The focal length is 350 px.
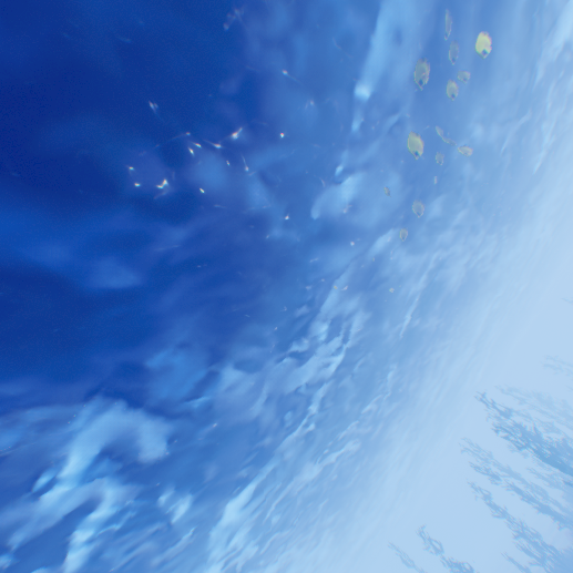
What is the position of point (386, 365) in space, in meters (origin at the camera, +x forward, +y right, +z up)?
(20.46, 5.80, -4.65)

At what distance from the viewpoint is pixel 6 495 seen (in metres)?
6.99

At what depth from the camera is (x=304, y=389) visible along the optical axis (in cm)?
1450

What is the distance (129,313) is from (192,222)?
7.66 feet

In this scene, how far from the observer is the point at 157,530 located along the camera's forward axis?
11356 millimetres

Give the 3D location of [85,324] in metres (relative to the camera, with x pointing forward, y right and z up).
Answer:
(6.79, -3.92, -0.76)

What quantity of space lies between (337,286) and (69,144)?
9.24 m

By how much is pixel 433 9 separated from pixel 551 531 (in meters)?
38.1

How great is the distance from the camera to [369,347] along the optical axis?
17518mm

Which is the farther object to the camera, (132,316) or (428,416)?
(428,416)

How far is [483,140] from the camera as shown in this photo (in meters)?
16.3

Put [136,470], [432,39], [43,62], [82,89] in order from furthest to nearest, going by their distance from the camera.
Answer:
[432,39]
[136,470]
[82,89]
[43,62]

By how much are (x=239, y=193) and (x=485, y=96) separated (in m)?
12.2

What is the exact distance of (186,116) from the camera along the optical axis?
6649 millimetres

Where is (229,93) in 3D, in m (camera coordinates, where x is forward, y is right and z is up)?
(7.07, -1.08, 3.65)

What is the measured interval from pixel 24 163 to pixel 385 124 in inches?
364

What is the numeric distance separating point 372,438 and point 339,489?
15.1 feet

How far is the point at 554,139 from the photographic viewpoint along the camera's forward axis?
948 inches

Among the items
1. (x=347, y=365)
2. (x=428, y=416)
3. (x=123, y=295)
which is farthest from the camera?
(x=428, y=416)

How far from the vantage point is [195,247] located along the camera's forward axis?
7.90m

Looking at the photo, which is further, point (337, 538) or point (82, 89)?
point (337, 538)

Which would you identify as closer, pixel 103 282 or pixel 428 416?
pixel 103 282

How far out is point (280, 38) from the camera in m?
7.38
